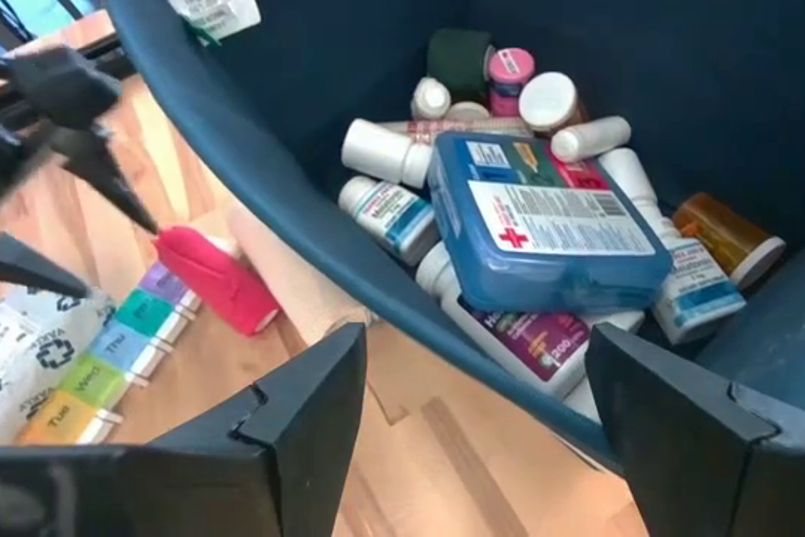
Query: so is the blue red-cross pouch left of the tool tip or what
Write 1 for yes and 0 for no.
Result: 0
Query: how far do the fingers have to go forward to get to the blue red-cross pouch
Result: 214 mm
